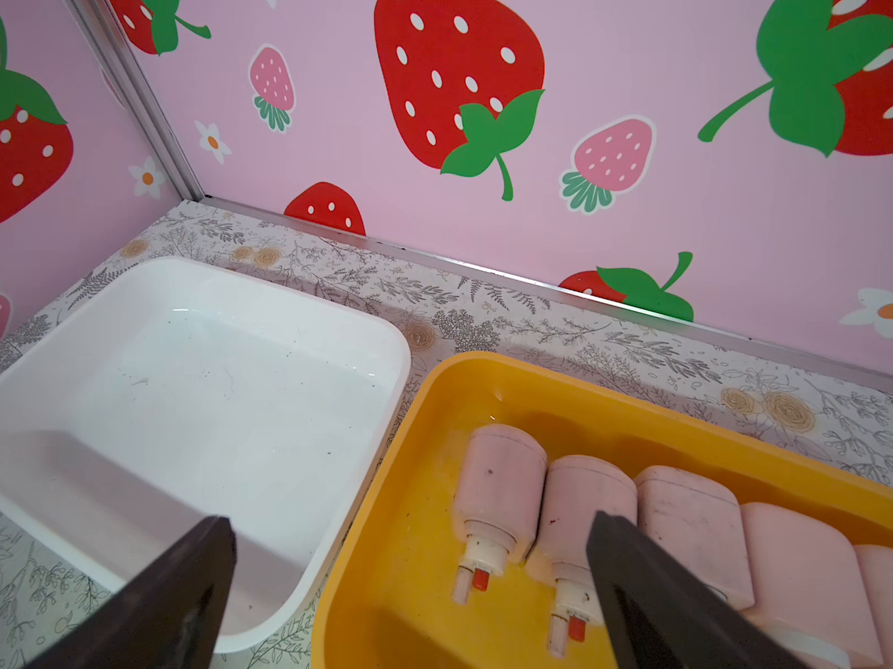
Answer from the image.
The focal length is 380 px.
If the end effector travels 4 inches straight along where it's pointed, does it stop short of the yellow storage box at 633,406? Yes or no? Yes.
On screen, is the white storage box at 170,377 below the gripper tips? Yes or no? No.
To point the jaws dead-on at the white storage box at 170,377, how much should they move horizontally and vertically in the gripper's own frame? Left by 10.5 inches and down by 5.7 inches.
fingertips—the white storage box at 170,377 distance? Around 16.4 inches.
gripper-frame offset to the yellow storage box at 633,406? Right by 6.6 inches, down by 3.5 inches and forward by 6.6 inches.
